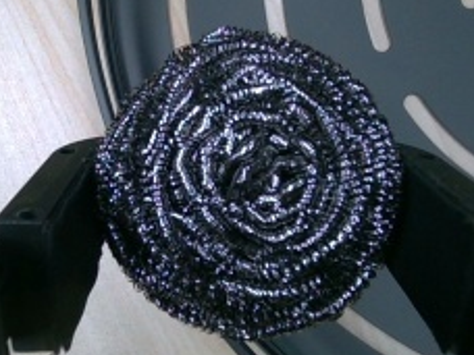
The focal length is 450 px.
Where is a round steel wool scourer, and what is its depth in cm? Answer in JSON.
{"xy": [248, 160], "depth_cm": 7.8}
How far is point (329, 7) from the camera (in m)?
0.189
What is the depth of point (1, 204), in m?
0.191
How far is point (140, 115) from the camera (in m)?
0.081
